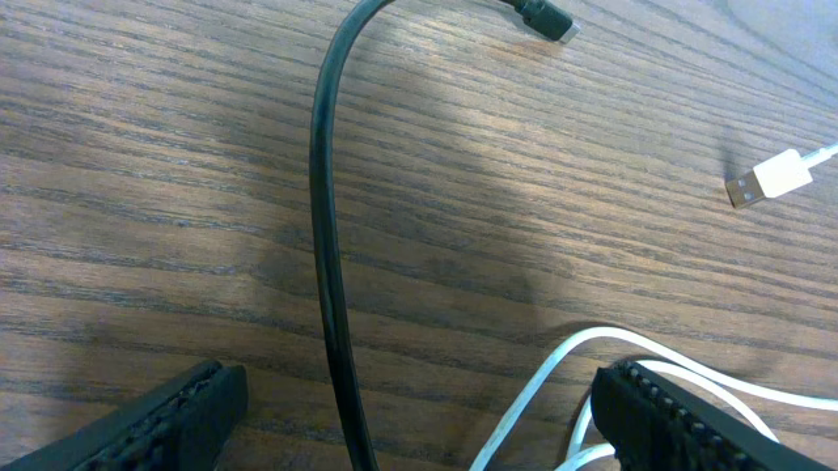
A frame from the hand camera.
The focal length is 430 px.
The gripper tips — how far from the white plug @ (773, 177)?
Options: 175 mm | 81 mm
Answer:
175 mm
